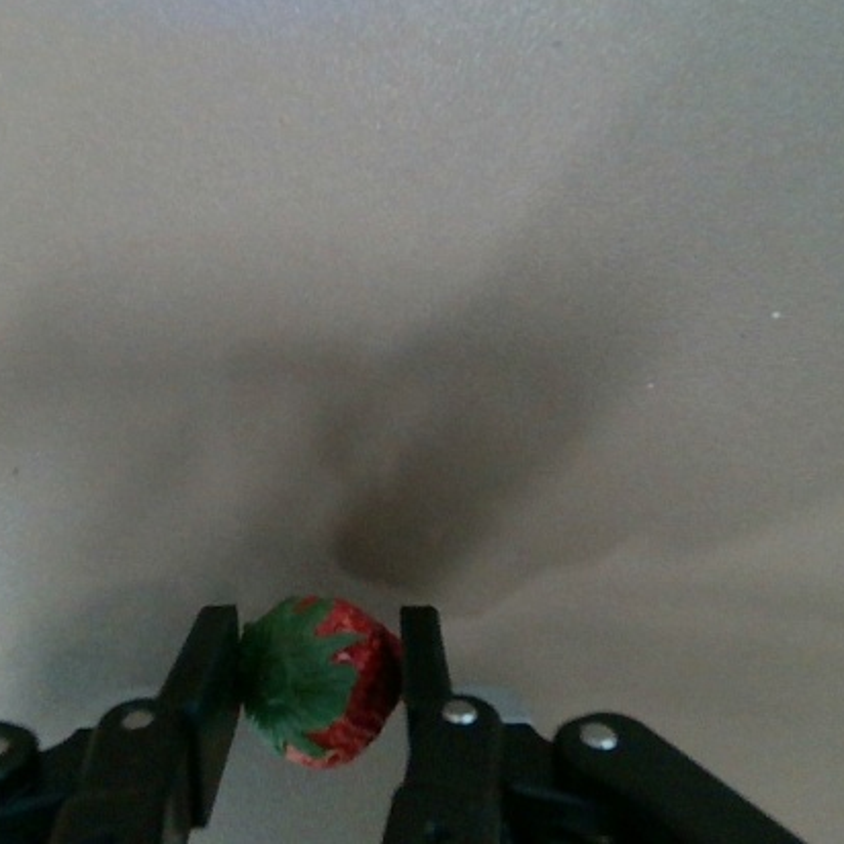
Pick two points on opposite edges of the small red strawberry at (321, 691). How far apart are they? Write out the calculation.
True size ≈ 2.9 cm
Endpoints: (321, 597), (321, 767)
Size in the image = 767 - 597 = 170 px
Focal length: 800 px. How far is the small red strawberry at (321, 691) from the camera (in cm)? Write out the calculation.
Distance from the camera = focal length · true size / size in the image = 800 · 2.9 / 170 = 13.6 cm
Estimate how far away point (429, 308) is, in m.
0.152
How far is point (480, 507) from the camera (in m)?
0.163
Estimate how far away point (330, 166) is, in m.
0.146
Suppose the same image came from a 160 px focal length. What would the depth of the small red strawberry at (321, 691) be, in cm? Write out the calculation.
Distance from the camera = focal length · true size / size in the image = 160 · 2.9 / 170 = 2.7 cm
